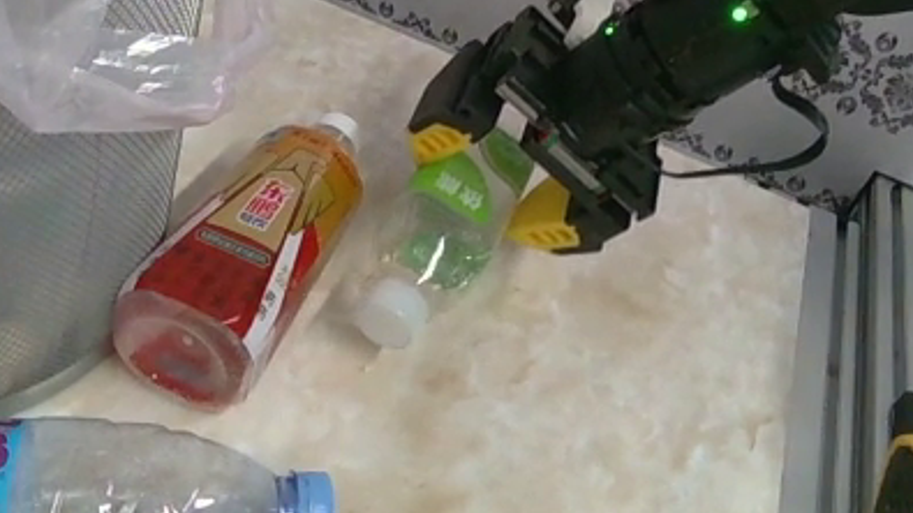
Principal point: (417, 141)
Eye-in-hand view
vector from the fingertips to the red-labelled bottle, camera axes (x forward, y left, z up), in inches? -> (11.0, 3.5, -1.5)
